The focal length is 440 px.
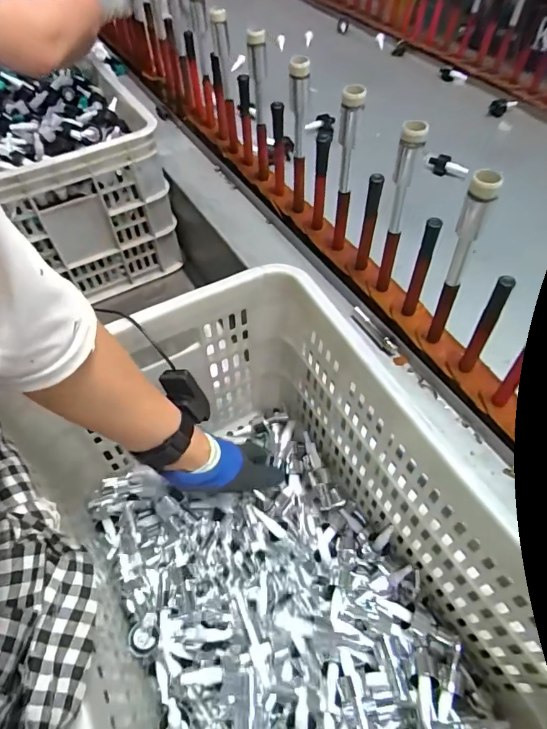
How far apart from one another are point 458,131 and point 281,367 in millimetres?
793

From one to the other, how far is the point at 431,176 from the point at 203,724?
89.6cm

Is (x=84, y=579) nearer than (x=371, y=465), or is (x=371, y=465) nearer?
(x=84, y=579)

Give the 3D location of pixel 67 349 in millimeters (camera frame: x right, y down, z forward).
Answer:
(-139, -10, 296)

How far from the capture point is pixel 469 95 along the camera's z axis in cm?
103.4

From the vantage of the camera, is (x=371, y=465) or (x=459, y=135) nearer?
(x=371, y=465)

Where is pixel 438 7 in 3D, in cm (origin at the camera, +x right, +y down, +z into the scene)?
(43.4, -93.8, 114.8)

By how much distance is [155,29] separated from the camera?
3.072 feet

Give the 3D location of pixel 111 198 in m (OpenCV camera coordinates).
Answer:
(-0.274, -0.282, 0.743)

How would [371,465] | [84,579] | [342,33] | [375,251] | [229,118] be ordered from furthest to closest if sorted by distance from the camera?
[342,33] > [229,118] > [375,251] > [371,465] > [84,579]

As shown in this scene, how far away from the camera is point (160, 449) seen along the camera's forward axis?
0.425m

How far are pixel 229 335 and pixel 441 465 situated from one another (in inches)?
11.24

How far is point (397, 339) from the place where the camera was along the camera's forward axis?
1.868 feet

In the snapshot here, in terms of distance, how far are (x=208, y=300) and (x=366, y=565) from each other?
1.220 feet

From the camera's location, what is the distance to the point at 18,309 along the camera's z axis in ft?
0.819

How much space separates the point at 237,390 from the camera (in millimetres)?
634

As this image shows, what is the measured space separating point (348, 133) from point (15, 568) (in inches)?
20.73

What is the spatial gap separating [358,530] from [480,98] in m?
1.014

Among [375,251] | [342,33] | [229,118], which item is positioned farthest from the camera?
[342,33]

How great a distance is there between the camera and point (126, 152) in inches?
27.19

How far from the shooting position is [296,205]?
70.8cm

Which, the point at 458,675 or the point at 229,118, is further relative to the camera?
the point at 229,118

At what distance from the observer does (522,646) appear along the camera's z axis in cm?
37.4
